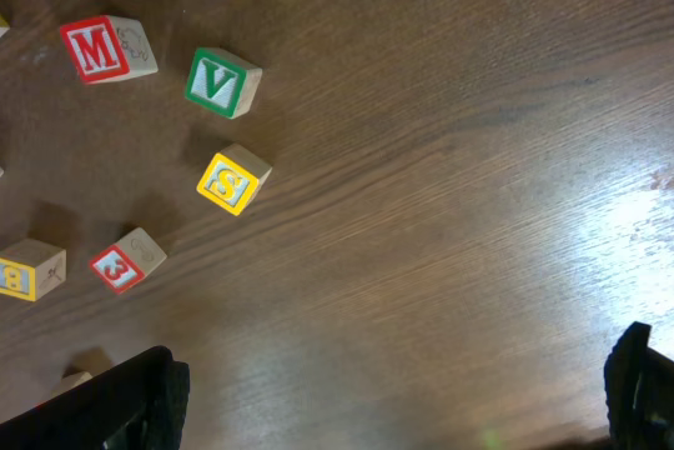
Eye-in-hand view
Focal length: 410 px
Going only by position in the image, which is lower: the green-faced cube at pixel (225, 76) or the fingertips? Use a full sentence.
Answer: The fingertips are lower in the image.
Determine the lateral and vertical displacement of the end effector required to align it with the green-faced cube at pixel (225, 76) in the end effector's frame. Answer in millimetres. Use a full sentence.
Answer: Lining up the fingers on the green-faced cube at pixel (225, 76) means moving them 86mm to the left and 52mm up.
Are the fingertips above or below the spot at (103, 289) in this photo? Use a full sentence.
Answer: In the photo, the fingertips are below the spot at (103, 289).
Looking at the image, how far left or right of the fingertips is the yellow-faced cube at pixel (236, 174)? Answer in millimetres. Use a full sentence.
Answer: The horizontal offset in the image from the tool tip to the yellow-faced cube at pixel (236, 174) is 87mm to the left.
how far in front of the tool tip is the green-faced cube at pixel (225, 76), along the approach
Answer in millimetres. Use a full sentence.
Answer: To be level with the green-faced cube at pixel (225, 76), the gripper must still advance 168mm.
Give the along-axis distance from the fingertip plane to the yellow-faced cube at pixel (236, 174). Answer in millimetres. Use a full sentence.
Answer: The approach-axis offset between the TCP and the yellow-faced cube at pixel (236, 174) is 166mm.
